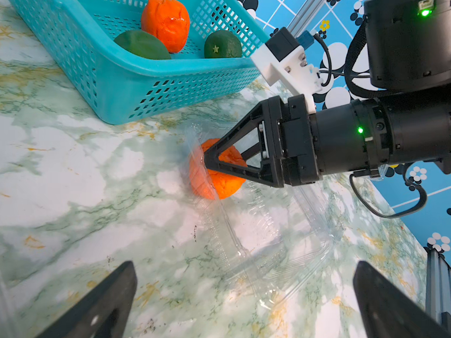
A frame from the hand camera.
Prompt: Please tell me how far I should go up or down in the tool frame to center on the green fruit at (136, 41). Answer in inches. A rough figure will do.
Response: 3in up

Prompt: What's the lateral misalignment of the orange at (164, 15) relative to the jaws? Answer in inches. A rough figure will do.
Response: 4in left

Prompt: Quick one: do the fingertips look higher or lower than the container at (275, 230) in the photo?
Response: lower

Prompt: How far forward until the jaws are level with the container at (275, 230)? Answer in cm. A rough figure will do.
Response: 15cm

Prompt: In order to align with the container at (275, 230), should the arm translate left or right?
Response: right

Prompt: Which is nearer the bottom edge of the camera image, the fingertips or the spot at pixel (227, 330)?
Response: the spot at pixel (227, 330)

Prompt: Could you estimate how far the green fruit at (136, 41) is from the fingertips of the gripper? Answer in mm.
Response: 240mm

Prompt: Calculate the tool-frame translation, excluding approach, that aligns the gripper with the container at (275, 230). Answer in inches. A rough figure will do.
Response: 2in right, 5in down

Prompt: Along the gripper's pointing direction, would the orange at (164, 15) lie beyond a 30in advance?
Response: no

